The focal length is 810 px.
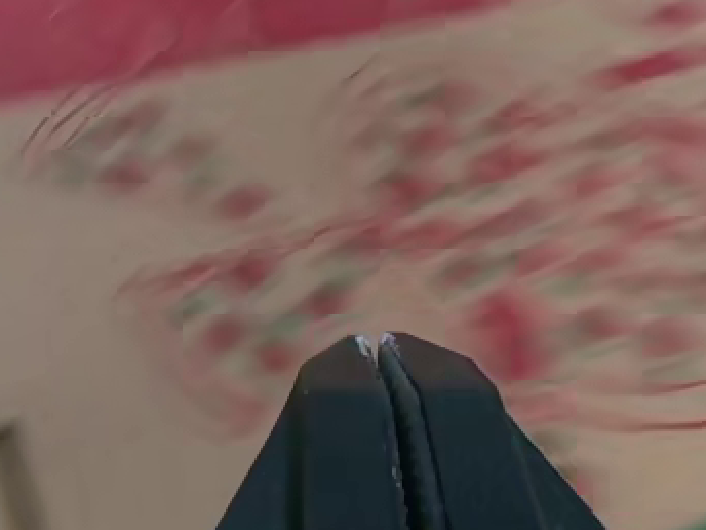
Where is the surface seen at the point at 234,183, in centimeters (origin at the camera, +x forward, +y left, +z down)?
(14.6, 2.2, -1.5)

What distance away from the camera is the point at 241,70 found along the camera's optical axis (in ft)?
0.54

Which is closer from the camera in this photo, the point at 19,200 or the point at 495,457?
the point at 495,457

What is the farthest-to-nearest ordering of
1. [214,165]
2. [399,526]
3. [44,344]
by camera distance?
[214,165]
[44,344]
[399,526]

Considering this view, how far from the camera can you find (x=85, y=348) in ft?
0.40

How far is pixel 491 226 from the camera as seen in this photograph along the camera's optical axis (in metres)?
0.15

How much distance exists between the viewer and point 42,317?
5.00 inches

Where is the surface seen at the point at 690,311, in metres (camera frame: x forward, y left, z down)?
(0.142, -0.059, 0.008)

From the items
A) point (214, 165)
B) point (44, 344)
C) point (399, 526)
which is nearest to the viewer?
point (399, 526)

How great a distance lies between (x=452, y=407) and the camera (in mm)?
74

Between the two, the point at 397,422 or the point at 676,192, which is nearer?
the point at 397,422

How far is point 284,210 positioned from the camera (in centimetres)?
14.4

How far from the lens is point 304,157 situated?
0.15 meters

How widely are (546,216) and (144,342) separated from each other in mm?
77

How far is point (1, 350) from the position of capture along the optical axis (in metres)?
0.12

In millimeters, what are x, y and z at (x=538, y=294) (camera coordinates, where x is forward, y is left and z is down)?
(140, -32, 5)

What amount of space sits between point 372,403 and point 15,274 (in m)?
0.08

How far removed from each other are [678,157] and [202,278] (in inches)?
4.03

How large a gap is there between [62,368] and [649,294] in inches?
3.95

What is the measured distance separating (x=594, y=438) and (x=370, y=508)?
6.9 centimetres

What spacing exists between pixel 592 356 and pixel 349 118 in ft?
0.21

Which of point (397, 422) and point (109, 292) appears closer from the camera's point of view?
point (397, 422)

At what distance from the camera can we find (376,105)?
0.16m
